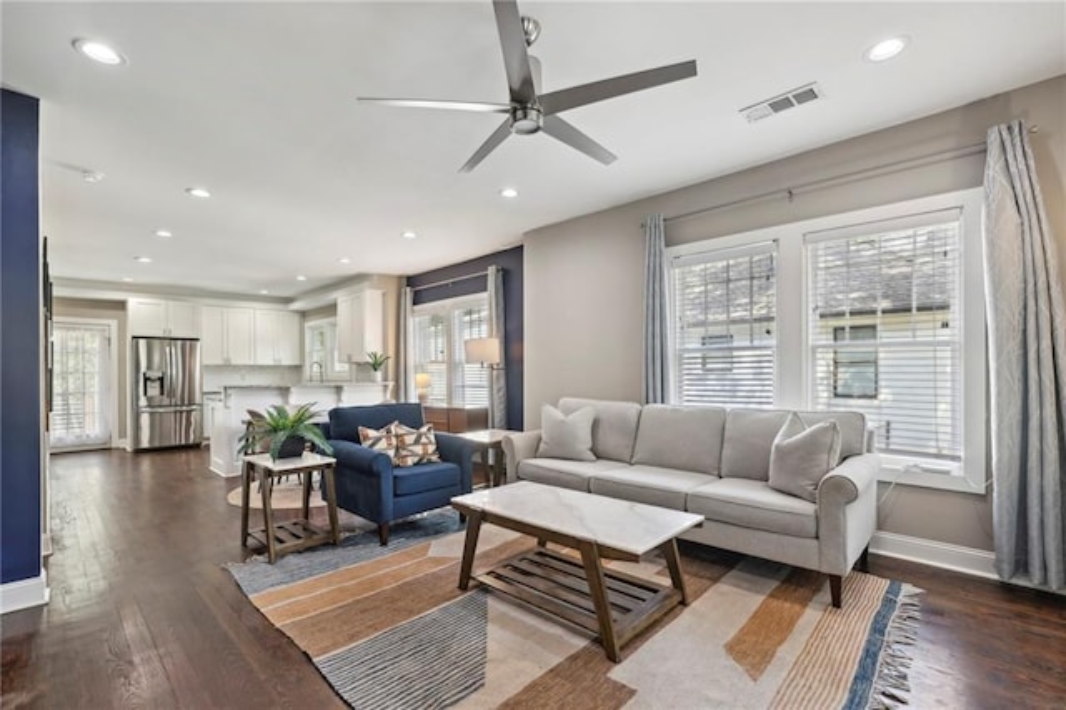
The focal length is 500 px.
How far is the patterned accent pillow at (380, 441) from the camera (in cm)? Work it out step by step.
Edge pixels: (393, 422), (393, 464)
Physical size ≈ 32.4 cm
Size in the image = 464 − 422 = 42 px
Depth = focal length × physical size / size in the image = 500 × 32.4 / 42 = 385.7 cm
